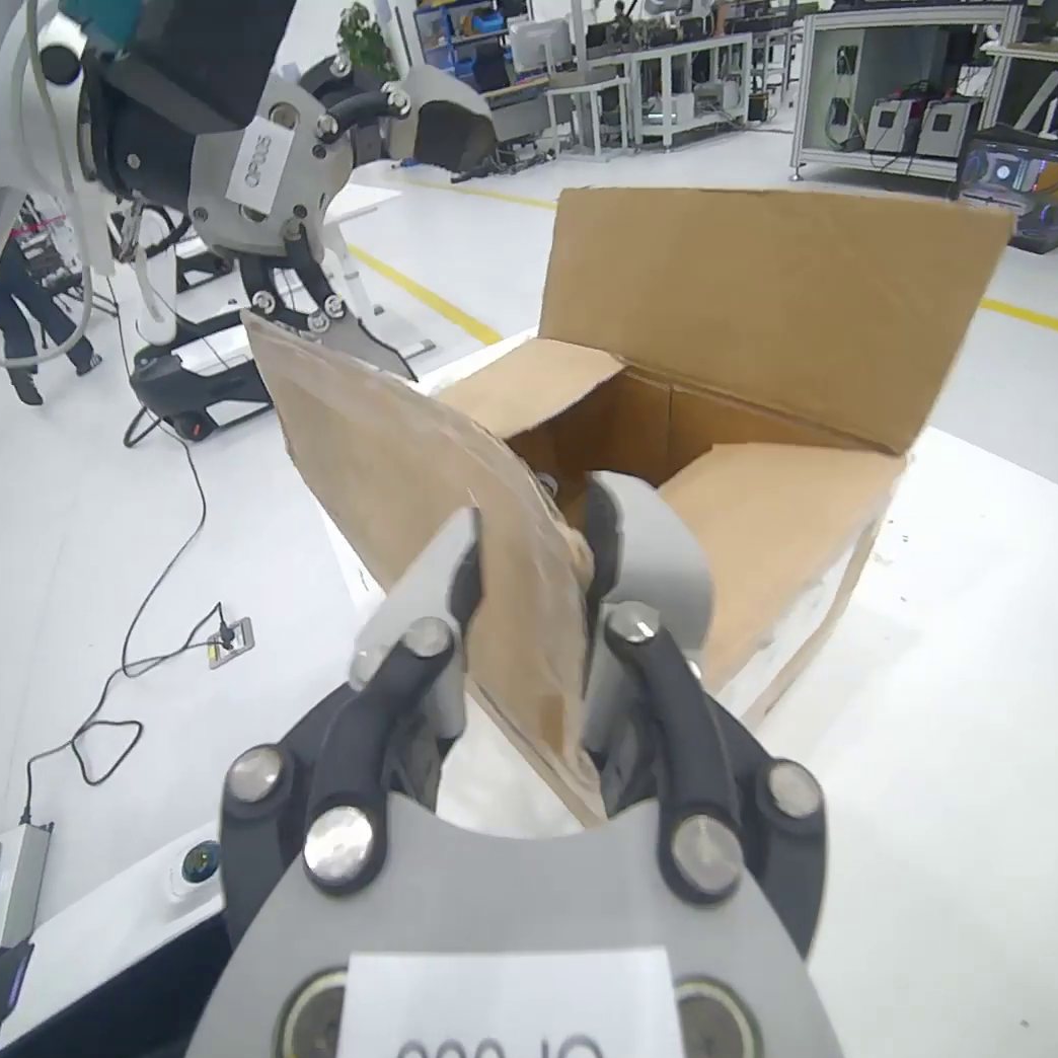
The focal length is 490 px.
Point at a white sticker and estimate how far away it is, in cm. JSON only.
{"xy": [266, 143], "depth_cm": 19.0}
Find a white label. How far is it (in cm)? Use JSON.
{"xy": [577, 1008], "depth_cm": 4.6}
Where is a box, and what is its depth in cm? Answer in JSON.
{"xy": [770, 391], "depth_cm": 29.9}
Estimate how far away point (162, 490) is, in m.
1.83
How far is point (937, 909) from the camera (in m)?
0.24
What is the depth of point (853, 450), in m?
0.27
